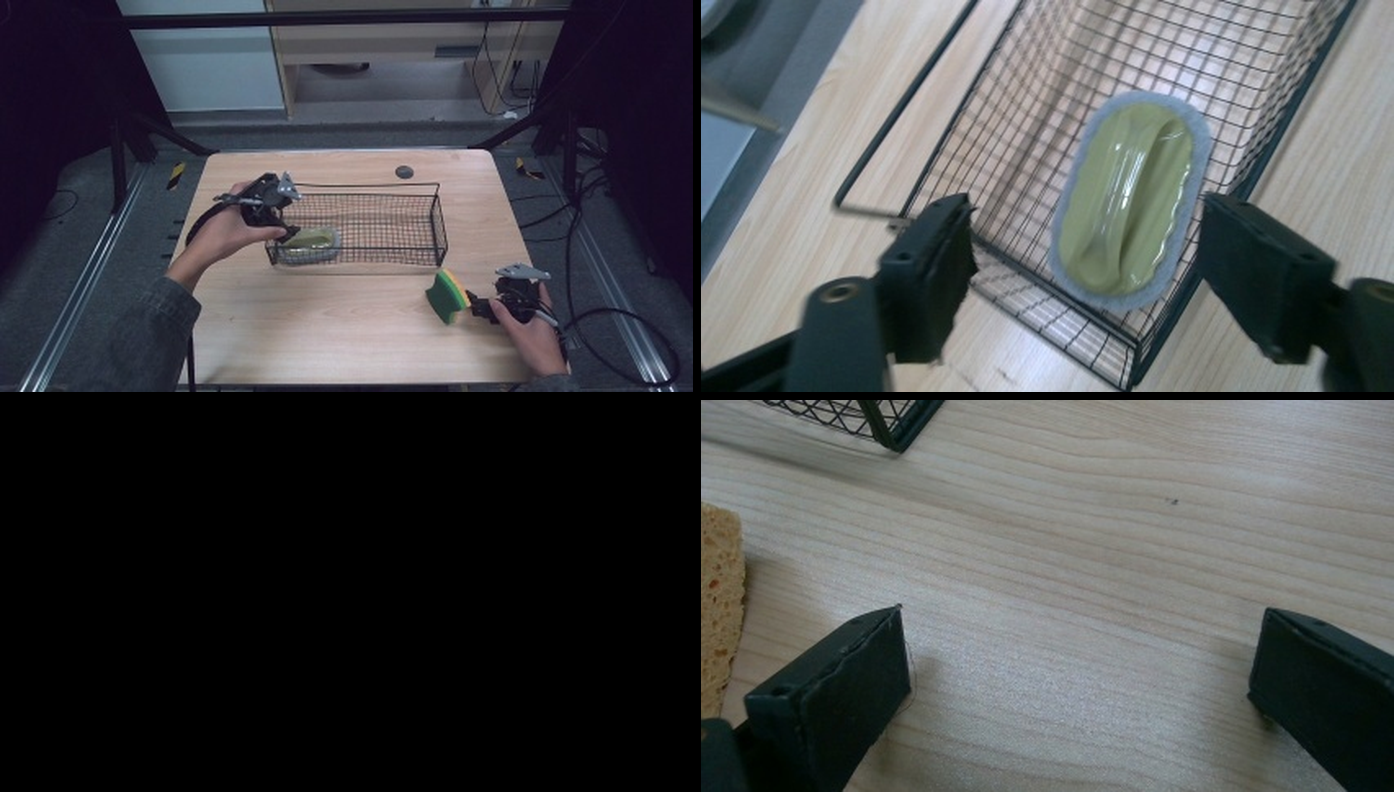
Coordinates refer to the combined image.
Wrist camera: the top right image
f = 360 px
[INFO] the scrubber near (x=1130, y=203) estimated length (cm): 13.1
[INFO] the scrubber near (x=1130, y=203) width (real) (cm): 7.6
